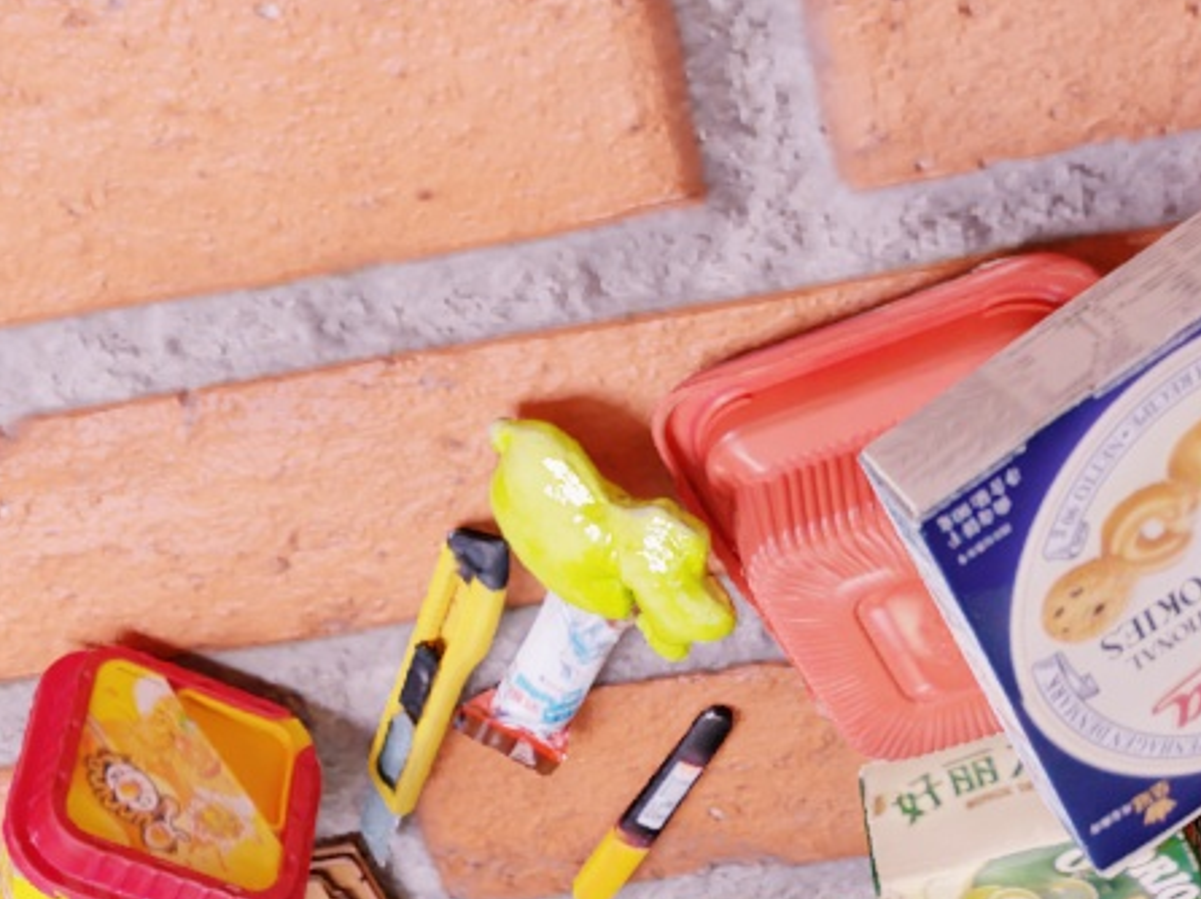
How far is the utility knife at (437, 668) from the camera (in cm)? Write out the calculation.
Opposite edges: (491, 528), (373, 851)
Real size across the view ≈ 13.2 cm
Apparent size = √((491 − 373)² + (851 − 528)²) = 344 px
Focal length ≈ 2470 px
Distance from the camera = focal length × real size ÷ apparent size = 2470 × 13.2 ÷ 344 = 94.8 cm
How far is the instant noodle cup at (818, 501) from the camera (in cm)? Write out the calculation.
Opposite edges: (900, 296), (900, 761)
Real size across the view ≈ 16.1 cm
Apparent size = 761 − 296 = 465 px
Distance from the camera = focal length × real size ÷ apparent size = 2470 × 16.1 ÷ 465 = 85.5 cm
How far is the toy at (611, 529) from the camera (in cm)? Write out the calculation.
Opposite edges: (493, 470), (735, 624)
Real size across the view ≈ 9.9 cm
Apparent size = √((735 − 493)² + (624 − 470)²) = 287 px
Distance from the camera = focal length × real size ÷ apparent size = 2470 × 9.9 ÷ 287 = 85.2 cm
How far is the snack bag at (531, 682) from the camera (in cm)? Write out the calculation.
Opposite edges: (582, 609), (508, 758)
Real size across the view ≈ 6.3 cm
Apparent size = √((582 − 508)² + (758 − 609)²) = 166 px
Distance from the camera = focal length × real size ÷ apparent size = 2470 × 6.3 ÷ 166 = 93.7 cm
